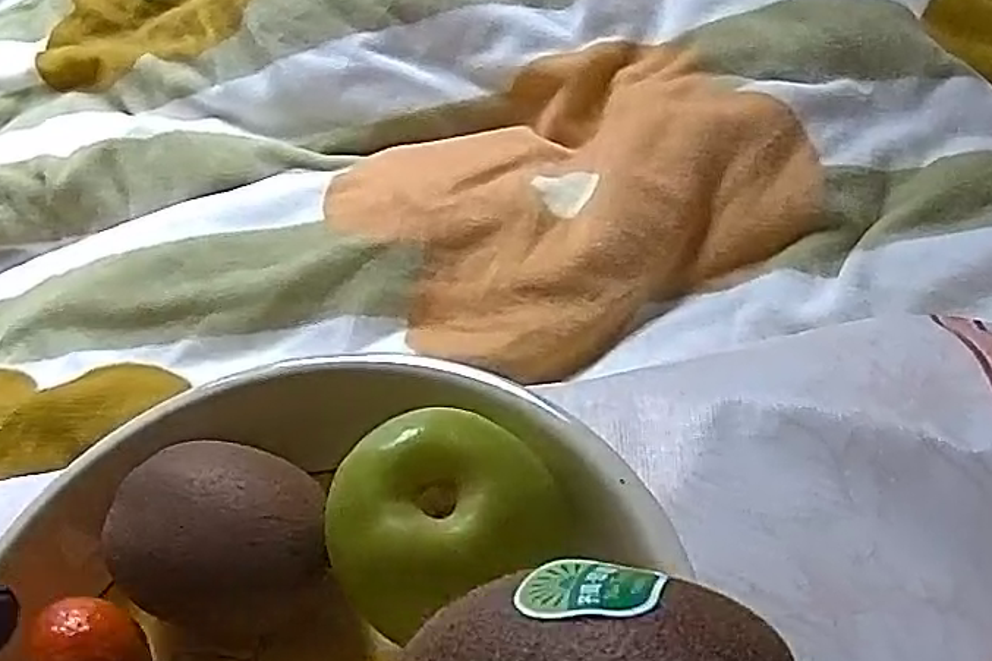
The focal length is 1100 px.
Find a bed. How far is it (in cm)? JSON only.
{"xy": [416, 38], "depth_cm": 69.1}
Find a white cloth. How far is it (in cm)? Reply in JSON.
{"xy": [853, 493], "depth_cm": 26.5}
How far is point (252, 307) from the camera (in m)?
0.602
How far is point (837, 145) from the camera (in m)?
0.582
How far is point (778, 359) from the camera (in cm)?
30.7
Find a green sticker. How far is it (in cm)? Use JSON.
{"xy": [589, 591], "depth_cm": 13.1}
